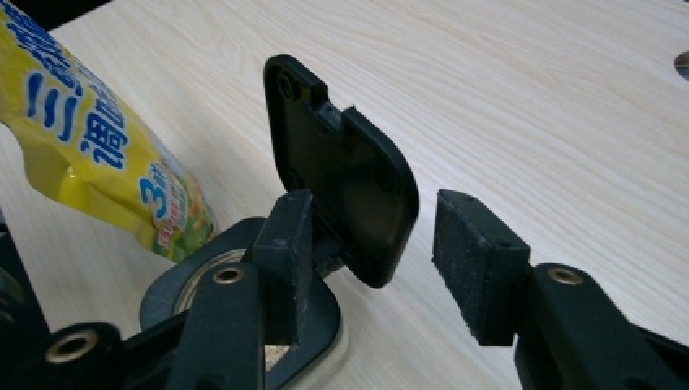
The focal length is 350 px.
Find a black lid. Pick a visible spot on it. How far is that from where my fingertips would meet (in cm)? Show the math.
Where the fingertips would meet: pixel (371, 215), depth ≈ 11.2 cm
Black lid: pixel (338, 158), depth ≈ 11.0 cm
Ahead = object depth − fingertip depth = 11.0 − 11.2 = -0.2 cm
Right of the fingertips ≈ -1.0 cm
Down from the fingertips ≈ -1.8 cm
Distance = √(ahead² + right² + down²) = √((-0.2)² + (-1.0)² + (-1.8)²) = 2.1 cm
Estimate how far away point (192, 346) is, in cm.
5.3
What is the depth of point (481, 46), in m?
0.339
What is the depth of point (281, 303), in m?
0.074
